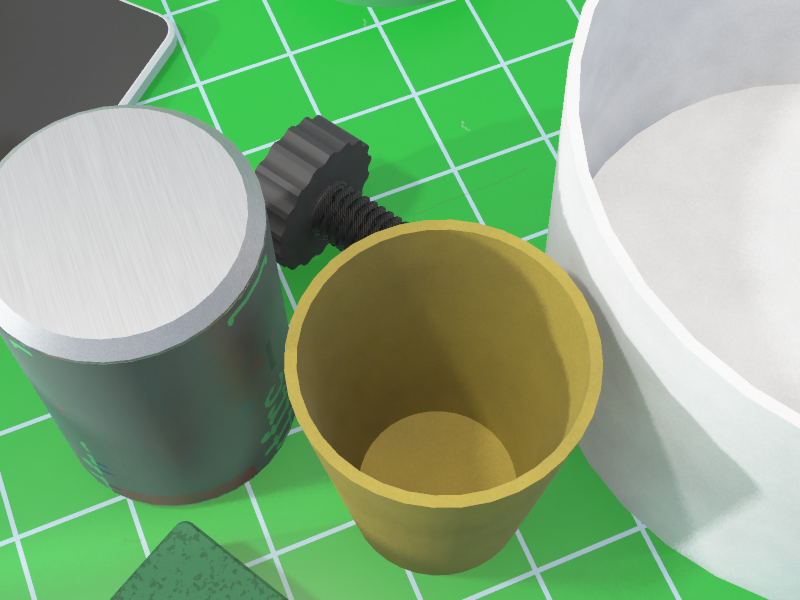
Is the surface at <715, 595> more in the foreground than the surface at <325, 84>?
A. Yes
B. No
A
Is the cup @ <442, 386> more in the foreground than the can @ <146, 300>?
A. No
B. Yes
A
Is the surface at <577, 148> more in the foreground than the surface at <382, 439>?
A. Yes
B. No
A
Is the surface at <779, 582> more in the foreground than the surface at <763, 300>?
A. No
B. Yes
B
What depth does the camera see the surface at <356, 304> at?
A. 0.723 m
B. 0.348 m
B
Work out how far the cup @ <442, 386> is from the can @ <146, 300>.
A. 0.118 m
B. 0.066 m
A
